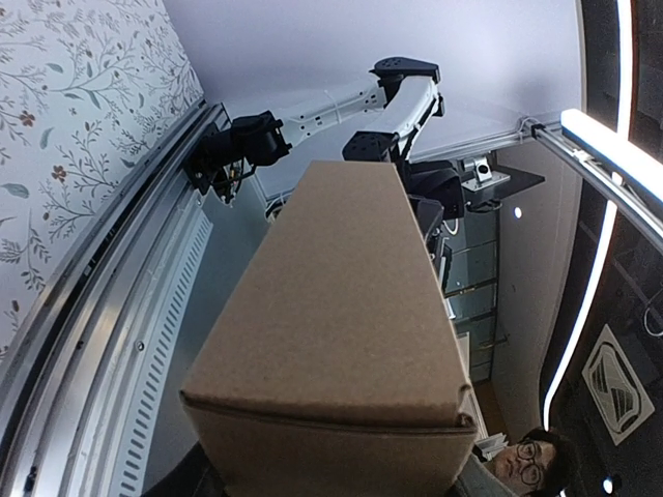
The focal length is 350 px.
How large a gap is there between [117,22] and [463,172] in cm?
84.2

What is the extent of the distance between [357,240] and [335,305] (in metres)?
0.032

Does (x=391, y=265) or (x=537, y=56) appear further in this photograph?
(x=537, y=56)

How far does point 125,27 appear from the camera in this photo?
1.336 ft

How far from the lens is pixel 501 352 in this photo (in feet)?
17.100

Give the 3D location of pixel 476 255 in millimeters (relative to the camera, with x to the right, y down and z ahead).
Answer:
(2123, 175, 4780)

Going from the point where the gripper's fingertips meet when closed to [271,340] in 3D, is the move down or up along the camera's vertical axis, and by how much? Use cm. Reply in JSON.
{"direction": "up", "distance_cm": 3.4}

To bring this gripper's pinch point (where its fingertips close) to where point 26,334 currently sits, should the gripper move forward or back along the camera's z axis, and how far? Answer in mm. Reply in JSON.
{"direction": "forward", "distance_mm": 100}

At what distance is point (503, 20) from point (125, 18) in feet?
2.569

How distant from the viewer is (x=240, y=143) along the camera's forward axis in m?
0.568

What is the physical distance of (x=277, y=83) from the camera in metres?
0.720

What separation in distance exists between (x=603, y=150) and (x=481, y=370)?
6264mm

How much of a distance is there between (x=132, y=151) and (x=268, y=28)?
436 mm

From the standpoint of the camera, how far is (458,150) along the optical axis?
0.841m

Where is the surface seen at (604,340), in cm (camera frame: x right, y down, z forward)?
(253.7, 89.3, 247.9)

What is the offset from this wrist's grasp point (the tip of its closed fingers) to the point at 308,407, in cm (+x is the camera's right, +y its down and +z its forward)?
(-0.4, -2.6, -3.9)

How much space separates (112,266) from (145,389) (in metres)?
0.130

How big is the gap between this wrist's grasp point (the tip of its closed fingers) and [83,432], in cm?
25.2

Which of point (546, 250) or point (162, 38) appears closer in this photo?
point (162, 38)

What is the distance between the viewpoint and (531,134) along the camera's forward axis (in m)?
0.767

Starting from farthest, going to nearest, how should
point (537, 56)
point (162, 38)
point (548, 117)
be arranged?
point (548, 117)
point (537, 56)
point (162, 38)

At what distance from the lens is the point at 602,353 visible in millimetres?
2505

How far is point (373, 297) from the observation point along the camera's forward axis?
0.259 ft

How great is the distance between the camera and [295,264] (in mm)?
92

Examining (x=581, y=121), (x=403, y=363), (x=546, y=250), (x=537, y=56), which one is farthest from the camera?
(x=546, y=250)

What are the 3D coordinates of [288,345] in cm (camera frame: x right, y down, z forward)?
(-0.8, 2.0, 6.5)
